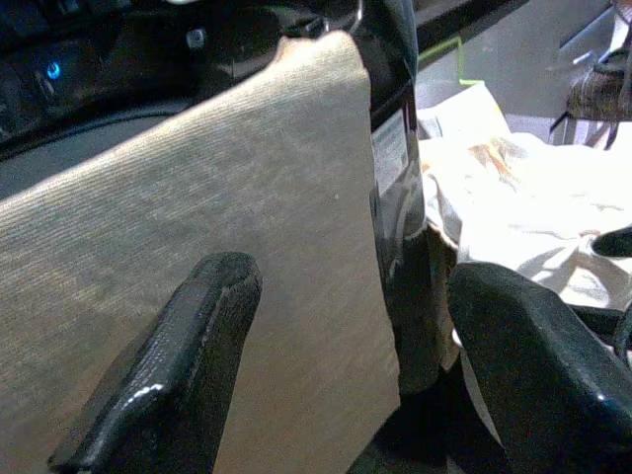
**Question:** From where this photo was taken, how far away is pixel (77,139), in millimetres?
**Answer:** 600mm

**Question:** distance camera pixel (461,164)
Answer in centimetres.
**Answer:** 45.2cm

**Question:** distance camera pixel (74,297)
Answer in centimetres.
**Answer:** 16.4cm

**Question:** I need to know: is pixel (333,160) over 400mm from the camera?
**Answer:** No

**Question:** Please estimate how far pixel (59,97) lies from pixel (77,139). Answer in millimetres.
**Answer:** 74mm

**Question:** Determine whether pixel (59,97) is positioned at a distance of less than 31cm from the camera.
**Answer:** No

